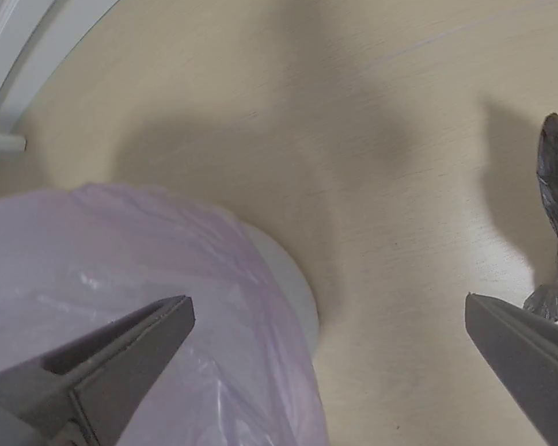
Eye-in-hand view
Is the point at [282, 99] nearer to the camera than the point at [522, 110], or the other way round?
Answer:
The point at [522, 110]
Which lies at a shorter distance from the camera: the point at [122, 52] or the point at [507, 97]?
Answer:
The point at [507, 97]
Please tell me the depth of the point at [405, 147] as seen from the camera. Answer in mm.
Answer:
Approx. 204 millimetres
Could you check which is nearer to the camera, the point at [367, 403] or the point at [482, 330]?
Answer:
The point at [482, 330]
The point at [405, 147] and the point at [482, 330]: distance? Answer in mm.
Answer:
Approx. 158 millimetres
Give me the direct distance from the point at [122, 52] to the point at [367, 403]. Answer in mm.
Answer:
Approx. 496 millimetres
Estimate the distance that separates the point at [522, 110] and the point at [282, 99]. Answer in mm.
Answer:
Approx. 193 millimetres
